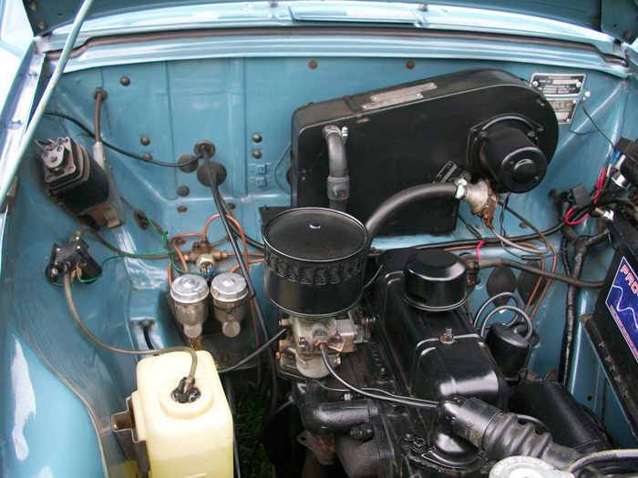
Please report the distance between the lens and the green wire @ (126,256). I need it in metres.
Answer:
Depth: 1.429 metres.
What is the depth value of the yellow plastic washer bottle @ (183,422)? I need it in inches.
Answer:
Maybe 43.7 inches.
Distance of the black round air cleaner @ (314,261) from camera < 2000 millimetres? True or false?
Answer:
true
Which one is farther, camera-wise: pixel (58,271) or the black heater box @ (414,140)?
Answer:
Farther: the black heater box @ (414,140)
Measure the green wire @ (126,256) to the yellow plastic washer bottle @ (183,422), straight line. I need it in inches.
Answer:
Close to 16.2 inches.
